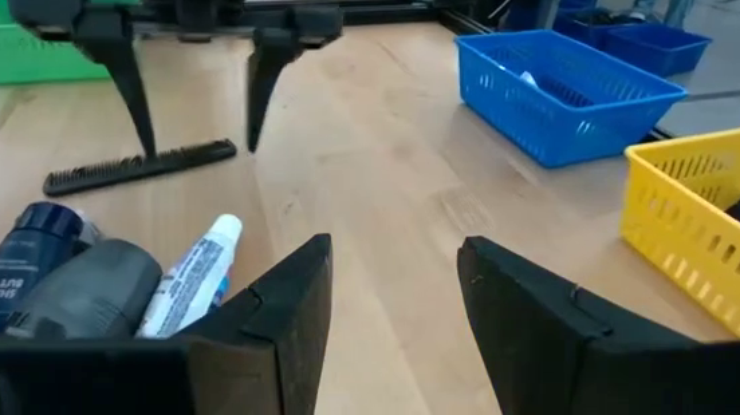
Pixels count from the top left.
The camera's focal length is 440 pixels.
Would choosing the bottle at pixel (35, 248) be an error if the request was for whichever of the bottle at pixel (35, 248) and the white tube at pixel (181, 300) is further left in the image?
no
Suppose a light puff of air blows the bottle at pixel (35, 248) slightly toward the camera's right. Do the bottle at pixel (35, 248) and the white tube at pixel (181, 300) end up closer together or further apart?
closer together
